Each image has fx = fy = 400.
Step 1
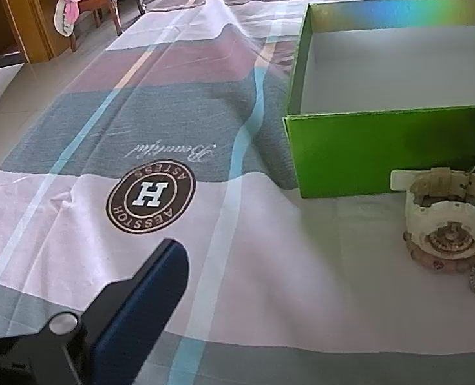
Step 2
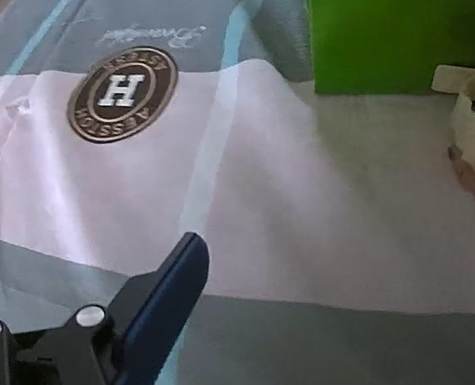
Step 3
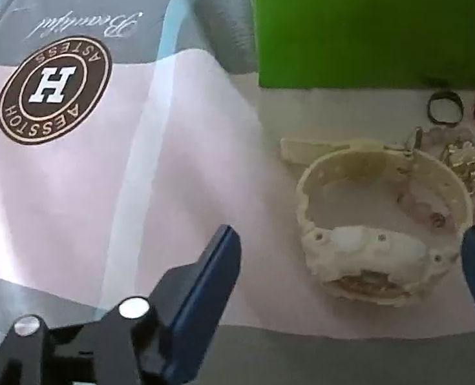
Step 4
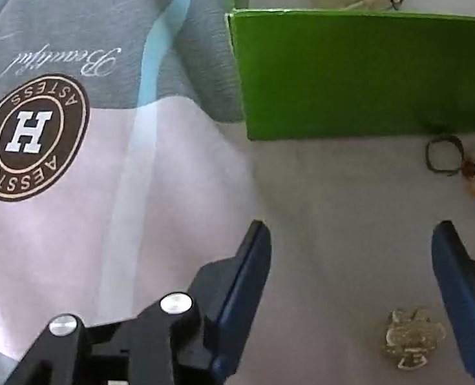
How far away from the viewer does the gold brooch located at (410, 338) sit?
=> Its depth is about 5.0in.
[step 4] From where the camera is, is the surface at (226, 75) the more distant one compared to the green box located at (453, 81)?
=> Yep
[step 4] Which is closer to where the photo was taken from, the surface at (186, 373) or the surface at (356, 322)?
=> Going with the surface at (186, 373).
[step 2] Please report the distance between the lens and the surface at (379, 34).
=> It's about 6.5in away.
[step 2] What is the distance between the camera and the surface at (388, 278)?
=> I'd say 6.2in.
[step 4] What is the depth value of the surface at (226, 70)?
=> Approximately 8.0in.
